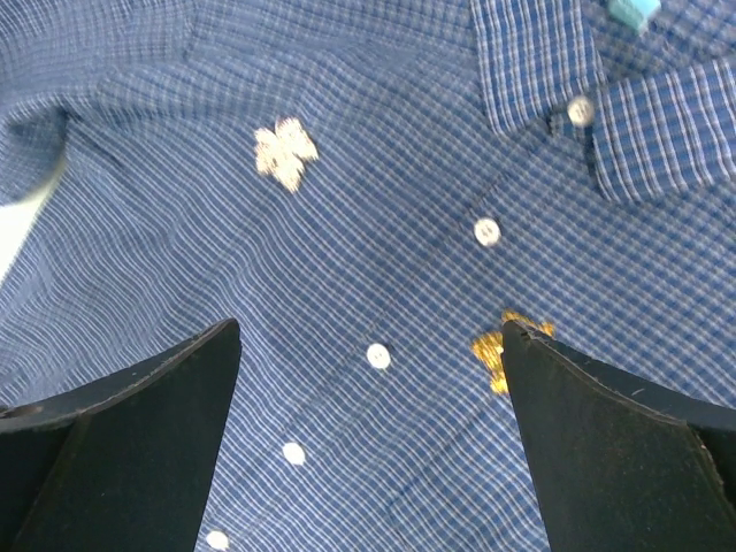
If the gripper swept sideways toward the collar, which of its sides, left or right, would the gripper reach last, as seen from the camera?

Right

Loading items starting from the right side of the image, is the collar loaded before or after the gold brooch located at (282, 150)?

Before

